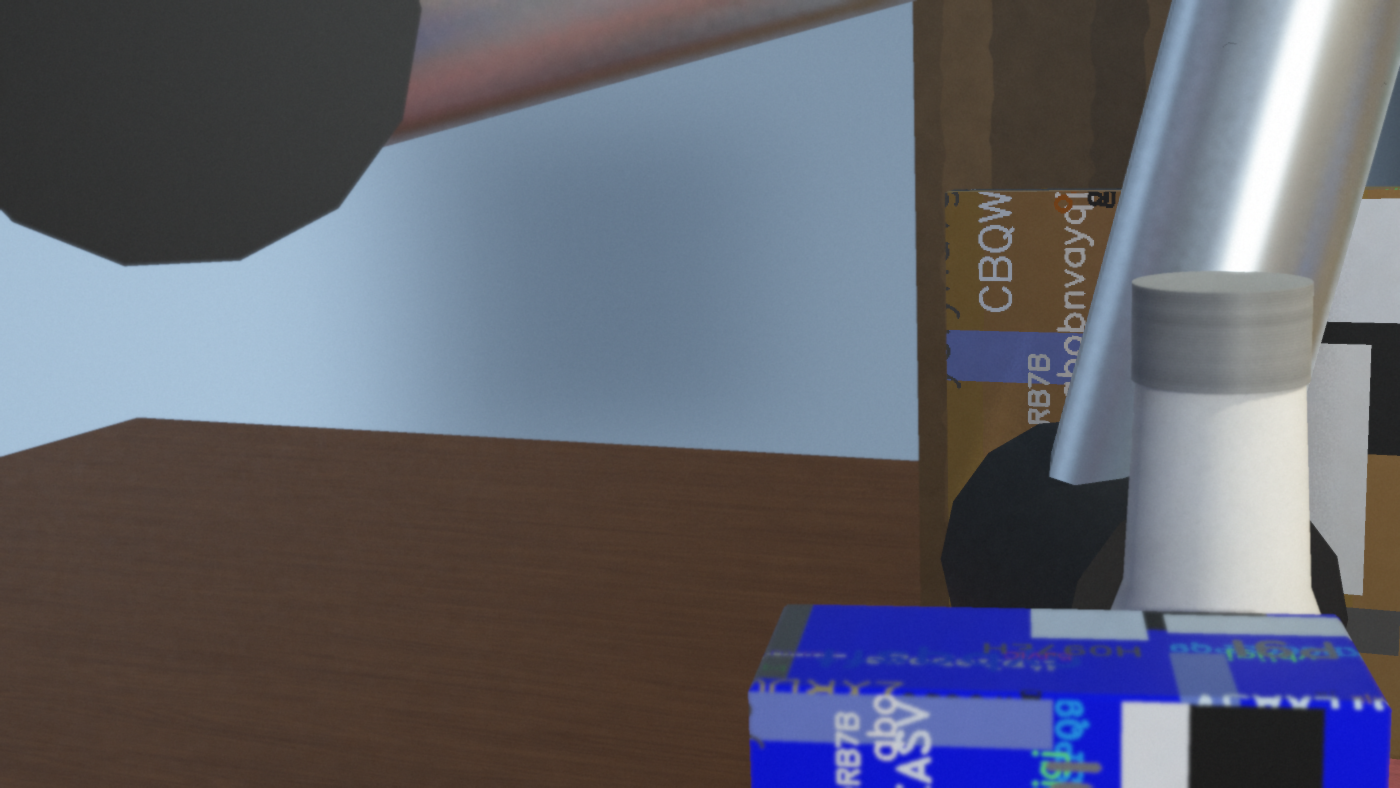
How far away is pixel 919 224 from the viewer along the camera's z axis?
3537 mm

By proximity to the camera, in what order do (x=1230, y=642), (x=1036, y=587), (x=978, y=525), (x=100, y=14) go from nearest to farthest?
(x=1230, y=642), (x=100, y=14), (x=1036, y=587), (x=978, y=525)

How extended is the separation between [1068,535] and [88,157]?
28.2 cm

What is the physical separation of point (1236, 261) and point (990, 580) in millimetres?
113

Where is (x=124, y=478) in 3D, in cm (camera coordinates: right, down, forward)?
(-174.7, 25.6, 531.6)

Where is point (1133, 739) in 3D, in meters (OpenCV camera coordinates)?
(0.059, 0.047, 0.240)

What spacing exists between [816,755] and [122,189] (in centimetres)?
14.4

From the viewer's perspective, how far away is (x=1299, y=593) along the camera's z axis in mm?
300

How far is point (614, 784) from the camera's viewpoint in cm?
290.5

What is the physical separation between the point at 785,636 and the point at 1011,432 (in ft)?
2.181

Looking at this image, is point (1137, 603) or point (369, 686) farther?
point (369, 686)

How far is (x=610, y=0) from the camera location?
1.112 feet

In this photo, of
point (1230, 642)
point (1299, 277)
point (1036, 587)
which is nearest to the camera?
point (1230, 642)

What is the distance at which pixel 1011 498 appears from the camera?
1.667ft

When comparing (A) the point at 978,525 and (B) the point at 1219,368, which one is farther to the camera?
(A) the point at 978,525

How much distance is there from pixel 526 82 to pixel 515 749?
2828mm

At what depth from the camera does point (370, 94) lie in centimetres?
29.2

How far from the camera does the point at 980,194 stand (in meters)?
0.900

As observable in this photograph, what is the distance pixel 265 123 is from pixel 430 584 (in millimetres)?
3871

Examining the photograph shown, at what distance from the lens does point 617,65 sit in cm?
35.6

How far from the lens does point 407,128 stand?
0.338 meters

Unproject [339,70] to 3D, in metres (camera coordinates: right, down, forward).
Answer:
(-0.060, -0.054, 0.290)
